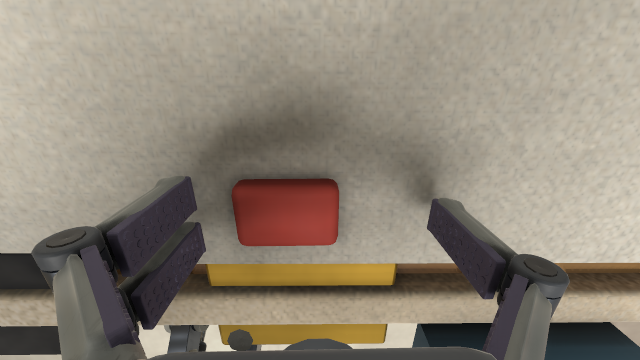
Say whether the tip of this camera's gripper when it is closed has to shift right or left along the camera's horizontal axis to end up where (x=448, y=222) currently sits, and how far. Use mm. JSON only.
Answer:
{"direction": "right", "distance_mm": 61}

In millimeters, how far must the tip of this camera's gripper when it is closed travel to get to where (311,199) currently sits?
8

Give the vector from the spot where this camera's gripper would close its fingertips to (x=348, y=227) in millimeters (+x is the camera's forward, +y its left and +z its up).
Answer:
(22, -20, -11)

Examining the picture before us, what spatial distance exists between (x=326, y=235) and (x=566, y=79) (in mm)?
143

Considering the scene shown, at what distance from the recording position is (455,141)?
0.439 ft

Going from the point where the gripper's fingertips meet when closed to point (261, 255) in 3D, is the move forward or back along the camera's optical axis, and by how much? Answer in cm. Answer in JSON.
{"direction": "forward", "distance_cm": 3.0}

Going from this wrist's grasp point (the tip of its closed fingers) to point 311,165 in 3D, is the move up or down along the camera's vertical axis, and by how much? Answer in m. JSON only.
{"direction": "up", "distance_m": 0.026}

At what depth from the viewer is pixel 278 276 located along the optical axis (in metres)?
0.170

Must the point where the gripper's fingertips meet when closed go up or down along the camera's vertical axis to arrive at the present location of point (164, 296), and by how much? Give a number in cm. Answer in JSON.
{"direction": "down", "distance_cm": 2.9}

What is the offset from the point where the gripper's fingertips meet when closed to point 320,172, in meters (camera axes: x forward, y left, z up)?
(0.008, -0.003, 0.022)

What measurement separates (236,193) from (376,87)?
89mm

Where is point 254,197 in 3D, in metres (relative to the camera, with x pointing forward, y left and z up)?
(0.132, 0.035, -0.009)

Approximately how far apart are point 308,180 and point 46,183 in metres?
0.146

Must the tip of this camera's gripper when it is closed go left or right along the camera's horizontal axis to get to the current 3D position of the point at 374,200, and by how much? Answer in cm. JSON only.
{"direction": "right", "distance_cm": 3.4}

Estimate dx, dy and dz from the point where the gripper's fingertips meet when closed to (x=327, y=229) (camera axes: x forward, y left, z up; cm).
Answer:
(0.9, -0.7, -1.0)

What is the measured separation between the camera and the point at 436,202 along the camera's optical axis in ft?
0.411

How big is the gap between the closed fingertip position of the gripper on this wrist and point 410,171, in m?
0.058

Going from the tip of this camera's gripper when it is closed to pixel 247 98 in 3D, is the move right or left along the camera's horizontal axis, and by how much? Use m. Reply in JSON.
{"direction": "left", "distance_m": 0.033}

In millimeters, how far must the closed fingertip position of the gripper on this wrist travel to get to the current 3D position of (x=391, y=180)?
48

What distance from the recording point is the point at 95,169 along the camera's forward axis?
137 mm
